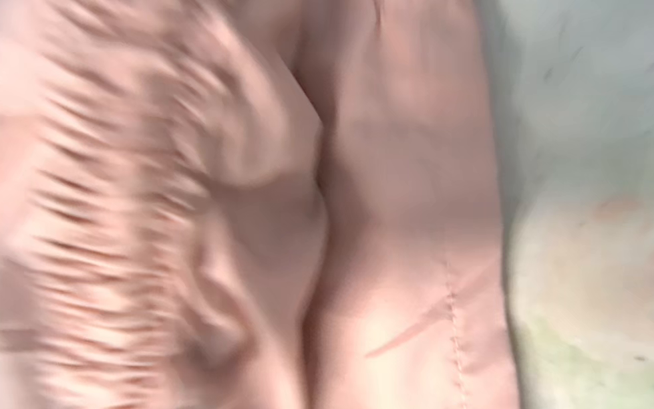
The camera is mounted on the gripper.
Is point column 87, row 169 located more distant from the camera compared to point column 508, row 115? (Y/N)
N
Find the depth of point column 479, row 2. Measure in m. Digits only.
0.148
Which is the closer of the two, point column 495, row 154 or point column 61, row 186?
point column 61, row 186
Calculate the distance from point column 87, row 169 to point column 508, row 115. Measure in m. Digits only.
0.124
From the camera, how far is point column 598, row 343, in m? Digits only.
0.135
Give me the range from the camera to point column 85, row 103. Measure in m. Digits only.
0.113
